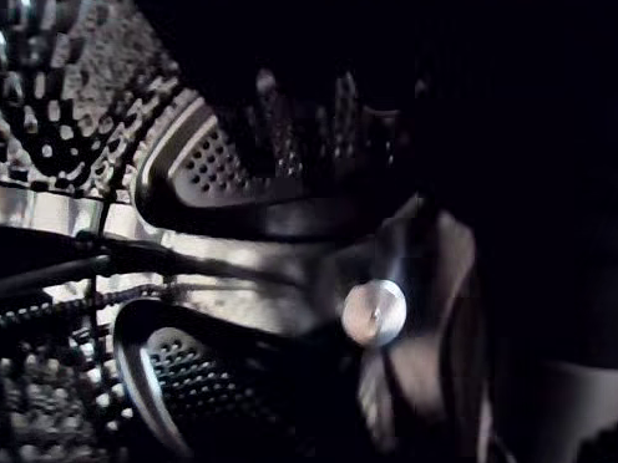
Q1. does pixel (449, 376) sit further than 0.44m away from the lens
A1. No.

Q2. depth from camera for pixel (408, 254)
A2. 0.228m.

Q3. What's the distance between pixel (491, 454) and pixel (484, 324)?
A3. 0.088m.

Q4. Which is at a greater distance from the camera, pixel (406, 372) or pixel (601, 331)?
A4. Pixel (406, 372).

Q5. how much behind pixel (484, 324) is pixel (490, 452)
A5. 0.047m.

Q6. Tell me the distance from the viewpoint to pixel (491, 454).
A6. 0.149m.

